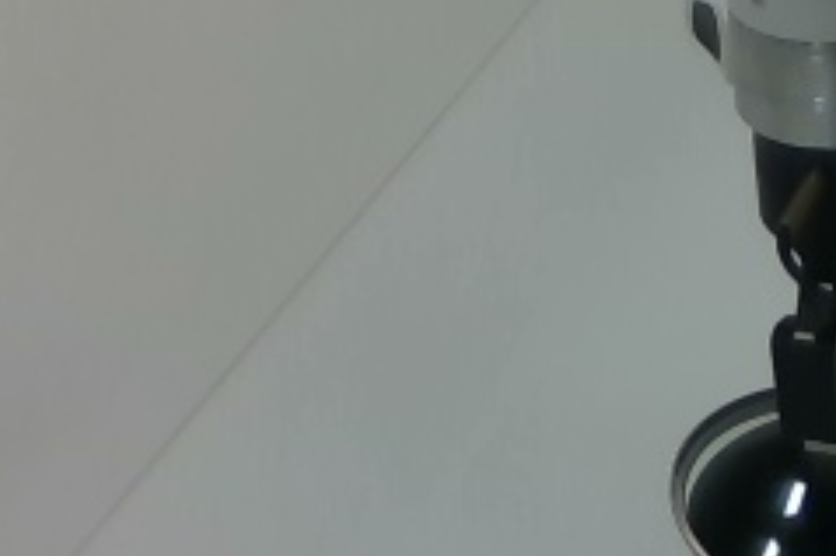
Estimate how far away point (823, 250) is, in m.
0.85
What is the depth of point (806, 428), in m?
0.88
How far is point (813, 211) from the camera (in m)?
0.84
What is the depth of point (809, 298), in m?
0.87
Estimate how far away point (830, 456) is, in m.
0.91
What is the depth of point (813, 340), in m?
0.85
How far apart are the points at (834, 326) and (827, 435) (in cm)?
4.6
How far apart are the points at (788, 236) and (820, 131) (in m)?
0.06
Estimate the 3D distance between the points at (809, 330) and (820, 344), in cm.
0.9
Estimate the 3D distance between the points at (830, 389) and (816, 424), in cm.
2.7
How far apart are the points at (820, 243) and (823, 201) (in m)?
0.02
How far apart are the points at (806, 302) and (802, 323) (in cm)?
1.5
